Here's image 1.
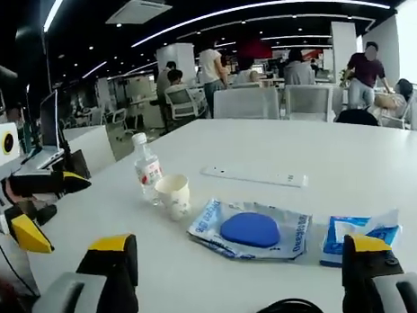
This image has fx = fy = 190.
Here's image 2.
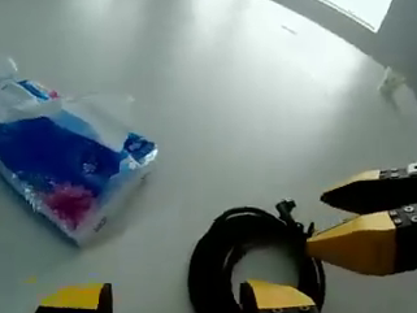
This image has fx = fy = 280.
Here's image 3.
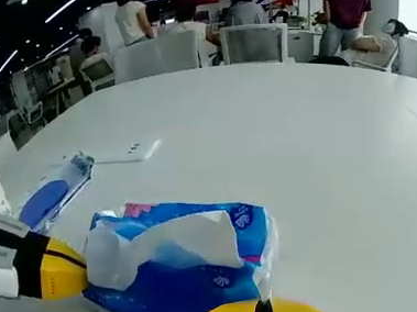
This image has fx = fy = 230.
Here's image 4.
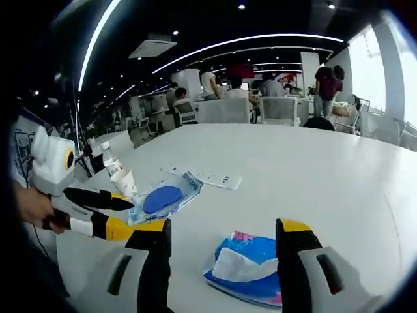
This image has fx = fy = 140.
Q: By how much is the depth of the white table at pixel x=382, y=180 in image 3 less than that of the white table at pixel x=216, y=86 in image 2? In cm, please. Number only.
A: 14.7
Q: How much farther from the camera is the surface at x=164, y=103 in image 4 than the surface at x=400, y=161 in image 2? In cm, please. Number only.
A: 470.2
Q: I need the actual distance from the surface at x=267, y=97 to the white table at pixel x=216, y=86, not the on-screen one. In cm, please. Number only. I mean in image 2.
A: 7.3
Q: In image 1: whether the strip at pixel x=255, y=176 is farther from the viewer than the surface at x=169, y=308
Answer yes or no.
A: Yes
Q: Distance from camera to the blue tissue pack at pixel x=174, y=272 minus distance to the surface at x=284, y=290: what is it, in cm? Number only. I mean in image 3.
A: -2.3
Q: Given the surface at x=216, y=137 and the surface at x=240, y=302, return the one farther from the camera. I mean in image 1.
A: surface at x=216, y=137
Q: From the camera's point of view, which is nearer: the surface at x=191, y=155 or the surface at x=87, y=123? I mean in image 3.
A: surface at x=191, y=155
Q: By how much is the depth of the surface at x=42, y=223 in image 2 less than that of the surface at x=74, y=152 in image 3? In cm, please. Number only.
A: 28.3
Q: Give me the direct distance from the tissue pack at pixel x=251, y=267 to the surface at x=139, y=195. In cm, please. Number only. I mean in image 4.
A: 33.8
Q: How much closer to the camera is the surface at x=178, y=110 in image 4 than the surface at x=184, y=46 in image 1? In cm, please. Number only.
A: 229.8
